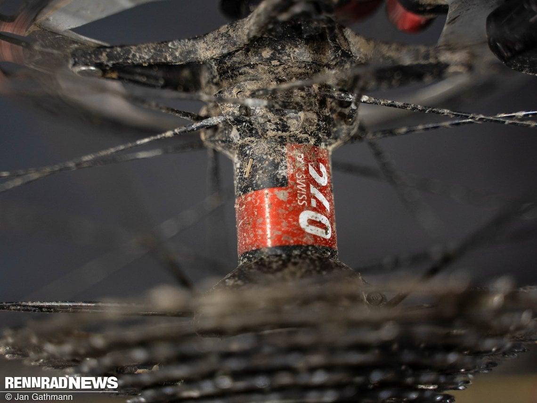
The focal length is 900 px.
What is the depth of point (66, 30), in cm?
28.3
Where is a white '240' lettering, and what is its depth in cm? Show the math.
Pixel: (313, 216)
Edge pixels: (316, 234), (319, 162)
Apparent size = √((319 - 316)² + (234 - 162)²) = 72 px
True size ≈ 2.2 cm
Distance from the camera = focal length × true size / apparent size = 900 × 2.2 / 72 = 27.5 cm
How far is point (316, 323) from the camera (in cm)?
21.0
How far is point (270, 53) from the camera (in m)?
0.264
